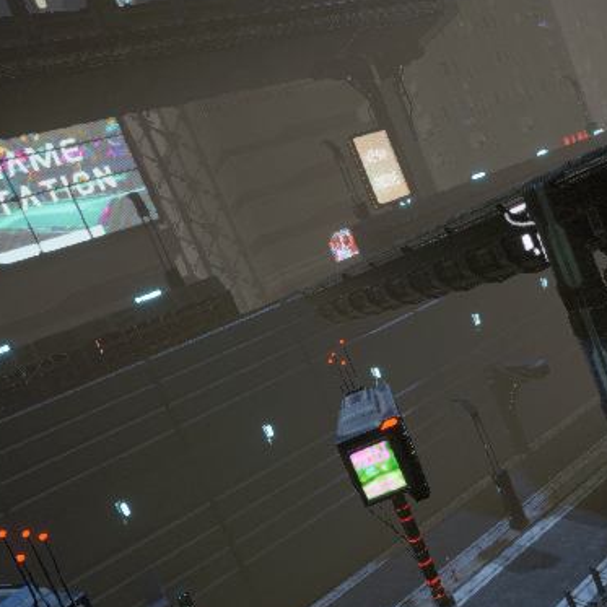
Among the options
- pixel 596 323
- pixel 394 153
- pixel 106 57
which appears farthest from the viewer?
pixel 394 153

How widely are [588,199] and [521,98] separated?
129ft

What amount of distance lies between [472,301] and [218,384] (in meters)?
13.8

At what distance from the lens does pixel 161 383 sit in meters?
19.9

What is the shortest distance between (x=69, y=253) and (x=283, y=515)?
1963 centimetres

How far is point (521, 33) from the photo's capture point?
46236 millimetres

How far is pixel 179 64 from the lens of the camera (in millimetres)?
23936

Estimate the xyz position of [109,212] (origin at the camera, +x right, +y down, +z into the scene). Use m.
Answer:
(-10.72, -4.96, 30.46)

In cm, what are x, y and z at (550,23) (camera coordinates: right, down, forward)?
(2213, -2471, 4664)

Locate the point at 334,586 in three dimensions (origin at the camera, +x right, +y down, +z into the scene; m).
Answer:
(1.35, 12.07, 21.29)

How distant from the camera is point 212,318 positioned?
21.8 metres

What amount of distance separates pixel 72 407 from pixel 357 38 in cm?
2287

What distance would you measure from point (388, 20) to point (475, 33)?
19542 mm

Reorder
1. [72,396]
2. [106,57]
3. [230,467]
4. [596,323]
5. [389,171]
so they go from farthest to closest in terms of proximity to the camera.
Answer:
[389,171] → [106,57] → [230,467] → [72,396] → [596,323]

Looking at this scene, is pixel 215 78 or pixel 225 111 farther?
pixel 225 111

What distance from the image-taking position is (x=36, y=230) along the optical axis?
94.9 ft

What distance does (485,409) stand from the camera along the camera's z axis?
83.5 ft

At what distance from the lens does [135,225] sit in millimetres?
30772

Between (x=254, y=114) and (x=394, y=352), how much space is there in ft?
64.3

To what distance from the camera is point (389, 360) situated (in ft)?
78.9

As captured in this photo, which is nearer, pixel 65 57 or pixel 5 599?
pixel 5 599

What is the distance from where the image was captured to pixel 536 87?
4625 cm

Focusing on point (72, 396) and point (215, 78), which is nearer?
point (72, 396)
